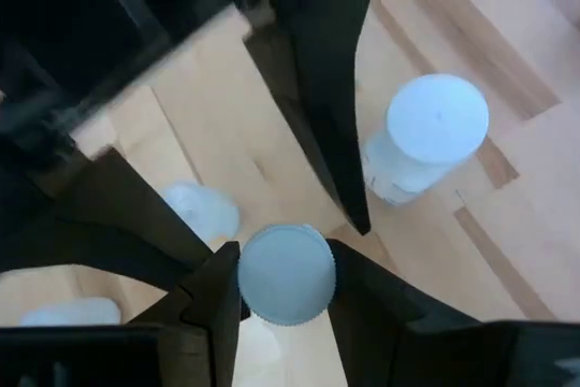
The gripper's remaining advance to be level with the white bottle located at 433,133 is 0.044 m.
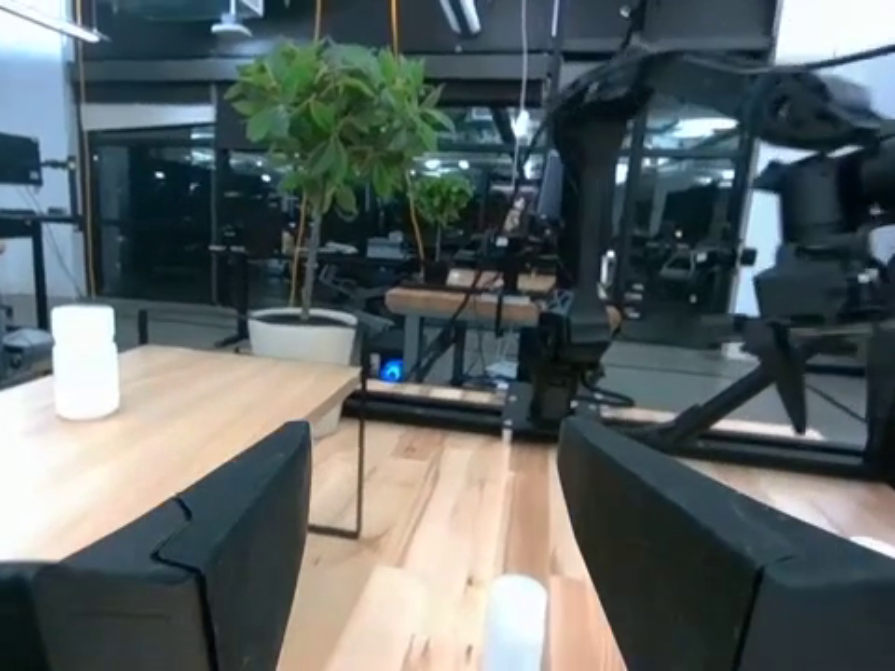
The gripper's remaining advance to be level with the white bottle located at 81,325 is 0.209 m.
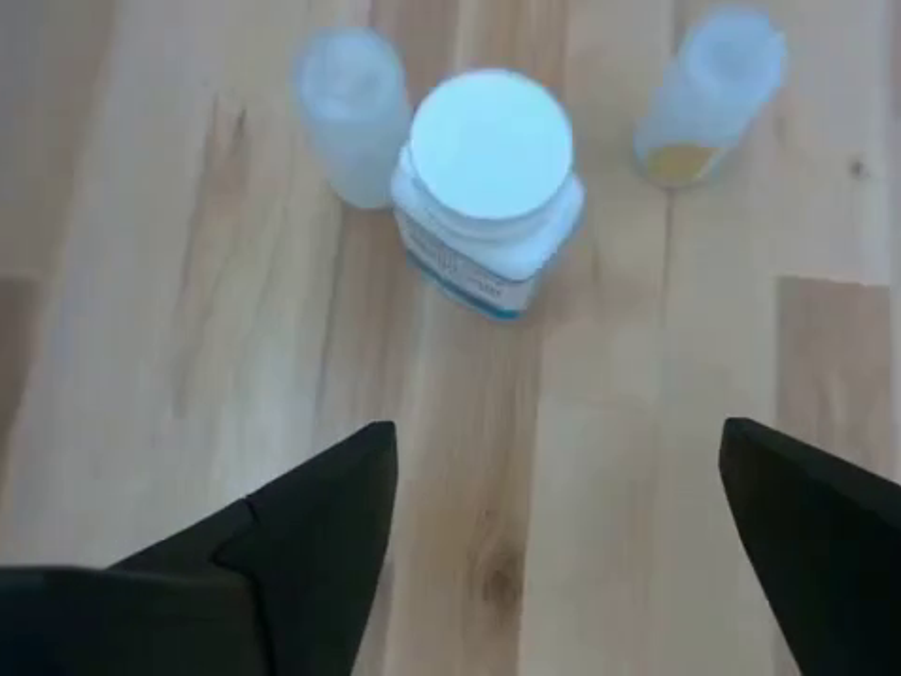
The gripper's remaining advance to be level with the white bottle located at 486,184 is 0.049 m.
